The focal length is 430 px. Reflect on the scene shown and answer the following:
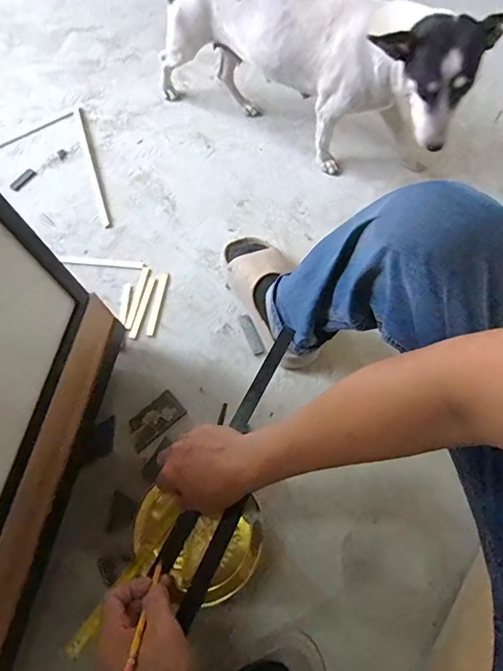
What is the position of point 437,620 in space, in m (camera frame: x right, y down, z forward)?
(0.280, 0.428, 0.649)

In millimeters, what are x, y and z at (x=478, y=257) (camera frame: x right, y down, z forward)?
(185, -63, 353)

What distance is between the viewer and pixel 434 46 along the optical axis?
59.2cm

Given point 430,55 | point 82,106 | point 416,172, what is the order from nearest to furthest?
point 430,55, point 416,172, point 82,106

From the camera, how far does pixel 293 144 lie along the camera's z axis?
3.356ft

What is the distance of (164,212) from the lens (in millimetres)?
971

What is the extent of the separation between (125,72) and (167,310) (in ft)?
2.270

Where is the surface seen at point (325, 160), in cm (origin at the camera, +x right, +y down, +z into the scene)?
(16.7, -39.6, 97.4)

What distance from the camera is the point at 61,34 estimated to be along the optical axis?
1.183 metres

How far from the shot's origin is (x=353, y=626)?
65.7 centimetres

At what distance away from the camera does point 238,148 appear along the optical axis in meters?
1.023

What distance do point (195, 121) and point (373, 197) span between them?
18.75 inches

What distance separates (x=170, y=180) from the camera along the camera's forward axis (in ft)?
3.303

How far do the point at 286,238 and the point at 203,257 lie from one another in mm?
185

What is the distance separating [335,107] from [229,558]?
782mm

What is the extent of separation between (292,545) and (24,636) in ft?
1.406

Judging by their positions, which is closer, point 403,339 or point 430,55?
point 403,339

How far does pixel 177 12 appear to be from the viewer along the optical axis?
832 mm

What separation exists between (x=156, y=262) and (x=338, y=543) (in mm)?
642

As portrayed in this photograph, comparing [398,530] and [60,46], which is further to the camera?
[60,46]

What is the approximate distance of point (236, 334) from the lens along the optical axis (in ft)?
2.808

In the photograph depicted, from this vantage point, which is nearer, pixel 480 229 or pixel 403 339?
pixel 480 229

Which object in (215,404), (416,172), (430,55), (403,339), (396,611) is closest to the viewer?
(403,339)
